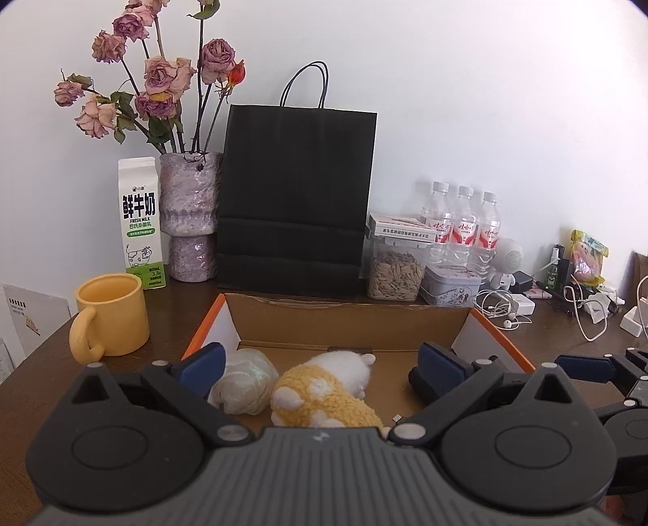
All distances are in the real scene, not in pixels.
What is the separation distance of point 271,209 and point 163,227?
0.652 ft

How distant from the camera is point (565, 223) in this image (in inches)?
24.37

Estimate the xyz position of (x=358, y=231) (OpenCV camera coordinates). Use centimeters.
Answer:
(6.0, -6.4, 50.1)

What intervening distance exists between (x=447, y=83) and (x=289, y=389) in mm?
642

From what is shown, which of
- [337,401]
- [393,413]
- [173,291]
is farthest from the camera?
[173,291]

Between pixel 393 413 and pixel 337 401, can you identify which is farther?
pixel 393 413

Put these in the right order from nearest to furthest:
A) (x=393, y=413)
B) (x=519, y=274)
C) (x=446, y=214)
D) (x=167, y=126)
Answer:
(x=393, y=413)
(x=167, y=126)
(x=446, y=214)
(x=519, y=274)

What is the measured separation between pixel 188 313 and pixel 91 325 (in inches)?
6.78

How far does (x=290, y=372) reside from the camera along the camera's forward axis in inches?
9.72

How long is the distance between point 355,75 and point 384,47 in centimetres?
9.6

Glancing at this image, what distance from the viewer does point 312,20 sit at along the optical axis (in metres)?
0.468

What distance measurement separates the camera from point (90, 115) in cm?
30.9

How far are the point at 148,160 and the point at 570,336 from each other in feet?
2.814

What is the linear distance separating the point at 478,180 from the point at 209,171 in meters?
0.552

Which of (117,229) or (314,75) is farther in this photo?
(117,229)

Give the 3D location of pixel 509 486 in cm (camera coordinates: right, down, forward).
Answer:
(3.5, 4.0, 3.7)

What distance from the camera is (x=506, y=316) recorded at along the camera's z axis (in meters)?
0.504

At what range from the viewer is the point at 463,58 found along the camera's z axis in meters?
0.494

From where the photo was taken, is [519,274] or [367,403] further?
[519,274]

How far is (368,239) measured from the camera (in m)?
0.560

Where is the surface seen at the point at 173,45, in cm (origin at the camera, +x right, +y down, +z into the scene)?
(-32.7, -49.6, 46.8)

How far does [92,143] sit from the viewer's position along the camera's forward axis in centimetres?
52.7

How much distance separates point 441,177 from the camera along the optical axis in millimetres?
586
